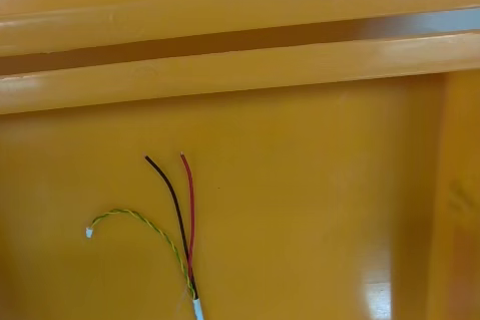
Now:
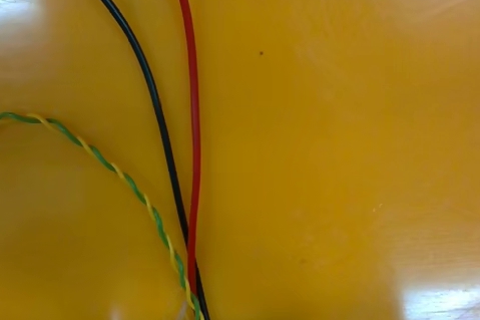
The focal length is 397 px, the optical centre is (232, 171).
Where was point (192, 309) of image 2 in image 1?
[189, 288]
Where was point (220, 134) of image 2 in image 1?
[203, 219]
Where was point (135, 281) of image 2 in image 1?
[165, 277]
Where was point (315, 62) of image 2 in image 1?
[239, 193]
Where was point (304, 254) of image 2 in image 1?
[237, 265]
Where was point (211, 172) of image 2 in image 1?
[199, 232]
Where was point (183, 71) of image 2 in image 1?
[188, 195]
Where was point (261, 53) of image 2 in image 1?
[218, 190]
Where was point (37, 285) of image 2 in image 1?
[121, 279]
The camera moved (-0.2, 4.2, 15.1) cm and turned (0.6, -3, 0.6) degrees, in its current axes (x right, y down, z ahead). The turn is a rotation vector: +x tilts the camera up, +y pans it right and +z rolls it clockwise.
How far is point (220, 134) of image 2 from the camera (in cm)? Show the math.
Same point in image 1: (203, 219)
Lens distortion: small
Without the rotation = (203, 219) rotated by (-0.6, 3, -0.6) degrees = (224, 223)
Shift in y = 223 - 134 = 89 px
Pixels from centre = 223 - 171 = 52 px
Depth = (focal length × move down - pixels from centre × move ahead) / shift = (397 × 4.2 - 52 × 15.1) / 89 = (1667.4 - 785.2) / 89 = 882.2 / 89 = 9.9 cm
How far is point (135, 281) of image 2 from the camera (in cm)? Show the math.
Same point in image 1: (165, 277)
Lens distortion: small
Without the rotation = (165, 277) rotated by (-0.6, 3, -0.6) degrees = (187, 281)
Shift in x = 187 - 135 = 52 px
Pixels from centre = 187 - 232 = -45 px
Depth = (focal length × move right - pixels from centre × move ahead) / shift = (397 × (-0.2) - (-45) × 15.1) / 52 = (-79.4 - (-679.5)) / 52 = 600.1 / 52 = 11.5 cm
